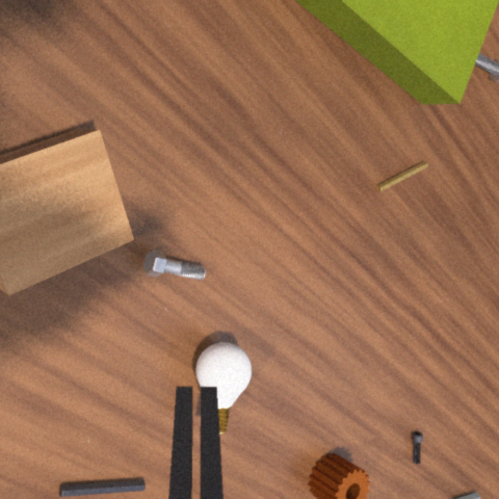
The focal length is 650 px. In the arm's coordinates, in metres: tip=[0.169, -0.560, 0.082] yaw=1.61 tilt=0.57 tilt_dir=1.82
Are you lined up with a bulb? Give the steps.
Bulb: pixel (224, 374)
Spot straight below the gripper: (41, 311)
Error right in the image ≈ 0.068 m
Error up in the image ≈ -0.032 m
Image right, in the arm's axes = (cos(yaw), sin(yaw)) = (cos(1.61), sin(1.61)) = (-0.039, 0.999)
Image up, in the arm's axes = (-sin(yaw), cos(yaw)) = (-0.999, -0.039)
Move = error right · image right + error up · image up = 0.068 · (-0.039, 0.999) + (-0.032) · (-0.999, -0.039) = (0.029, 0.069) m
Goal = tip + move = (0.169, -0.560) + (0.029, 0.069) = (0.198, -0.491) m
Distance to move = √(0.029² + 0.069²) = 0.075 m
Lined up (within 0.02 m)? 0.075 ≥ 0.02, so no
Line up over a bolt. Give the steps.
Bolt: pixel (171, 266)
Spot straight below the gripper: (41, 311)
Error right in the image ≈ 0.051 m
Error up in the image ≈ 0.013 m
Image right, in the arm's axes = (cos(yaw), sin(yaw)) = (cos(1.61), sin(1.61)) = (-0.039, 0.999)
Image up, in the arm's axes = (-sin(yaw), cos(yaw)) = (-0.999, -0.039)
Move = error right · image right + error up · image up = 0.051 · (-0.039, 0.999) + 0.013 · (-0.999, -0.039) = (-0.015, 0.050) m
Goal = tip + move = (0.169, -0.560) + (-0.015, 0.050) = (0.154, -0.510) m
Distance to move = √((-0.015)² + 0.050²) = 0.052 m
Lined up before the move (within 0.02 m)? 0.052 ≥ 0.02, so no
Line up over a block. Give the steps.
Block: pixel (43, 208)
Spot straight below the gripper: (41, 311)
Error right in the image ≈ -0.005 m
Error up in the image ≈ 0.041 m
Image right, in the arm's axes = (cos(yaw), sin(yaw)) = (cos(1.61), sin(1.61)) = (-0.039, 0.999)
Image up, in the arm's axes = (-sin(yaw), cos(yaw)) = (-0.999, -0.039)
Move = error right · image right + error up · image up = -0.005 · (-0.039, 0.999) + 0.041 · (-0.999, -0.039) = (-0.041, -0.007) m
Goal = tip + move = (0.169, -0.560) + (-0.041, -0.007) = (0.128, -0.567) m
Distance to move = √((-0.041)² + (-0.007)²) = 0.042 m
Lined up before the move (within 0.02 m)? 0.042 ≥ 0.02, so no
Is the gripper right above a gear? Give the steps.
Gear: pixel (338, 479)
Spot straight below the gripper: (41, 311)
Error right in the image ≈ 0.142 m
Error up in the image ≈ -0.104 m
Image right, in the arm's axes = (cos(yaw), sin(yaw)) = (cos(1.61), sin(1.61)) = (-0.039, 0.999)
Image up, in the arm's axes = (-sin(yaw), cos(yaw)) = (-0.999, -0.039)
Move = error right · image right + error up · image up = 0.142 · (-0.039, 0.999) + (-0.104) · (-0.999, -0.039) = (0.098, 0.146) m
Goal = tip + move = (0.169, -0.560) + (0.098, 0.146) = (0.267, -0.414) m
Distance to move = √(0.098² + 0.146²) = 0.176 m
Lined up (within 0.02 m)? 0.176 ≥ 0.02, so no
